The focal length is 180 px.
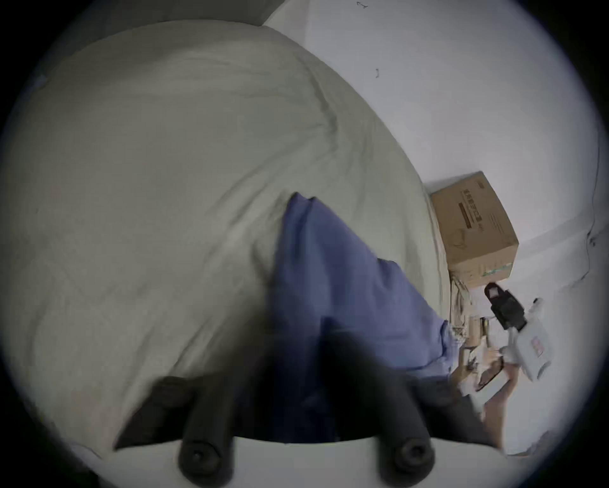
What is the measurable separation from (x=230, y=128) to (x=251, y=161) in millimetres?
36

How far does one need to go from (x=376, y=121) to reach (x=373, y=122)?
0.270 feet

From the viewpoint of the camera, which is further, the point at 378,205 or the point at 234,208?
the point at 378,205

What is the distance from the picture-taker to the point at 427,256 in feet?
1.24

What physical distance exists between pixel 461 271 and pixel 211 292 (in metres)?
1.24

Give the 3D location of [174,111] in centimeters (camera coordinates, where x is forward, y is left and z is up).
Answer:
(8.3, 9.5, 9.7)

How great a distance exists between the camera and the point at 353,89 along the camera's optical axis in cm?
58.2

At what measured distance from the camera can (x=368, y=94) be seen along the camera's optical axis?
0.68 metres

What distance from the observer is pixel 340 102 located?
0.32m

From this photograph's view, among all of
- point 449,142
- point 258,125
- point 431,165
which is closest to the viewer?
point 258,125

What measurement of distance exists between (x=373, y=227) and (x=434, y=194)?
1.32 metres

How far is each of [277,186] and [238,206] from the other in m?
0.04

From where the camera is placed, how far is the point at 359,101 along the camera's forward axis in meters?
0.51

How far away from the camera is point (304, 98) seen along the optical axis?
0.682ft

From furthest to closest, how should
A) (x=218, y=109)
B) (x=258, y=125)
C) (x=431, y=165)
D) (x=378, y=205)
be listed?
(x=431, y=165) > (x=378, y=205) > (x=258, y=125) > (x=218, y=109)

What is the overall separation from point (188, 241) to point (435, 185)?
1459mm

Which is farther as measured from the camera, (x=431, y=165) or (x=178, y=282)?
(x=431, y=165)

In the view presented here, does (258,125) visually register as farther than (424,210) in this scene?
No

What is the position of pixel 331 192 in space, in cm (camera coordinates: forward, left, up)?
(16.9, -2.6, 5.0)

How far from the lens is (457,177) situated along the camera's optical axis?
36.24 inches

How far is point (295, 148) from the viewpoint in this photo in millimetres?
152

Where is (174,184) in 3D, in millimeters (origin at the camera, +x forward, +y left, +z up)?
(78, 70, 33)

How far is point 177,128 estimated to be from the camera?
3.30 inches
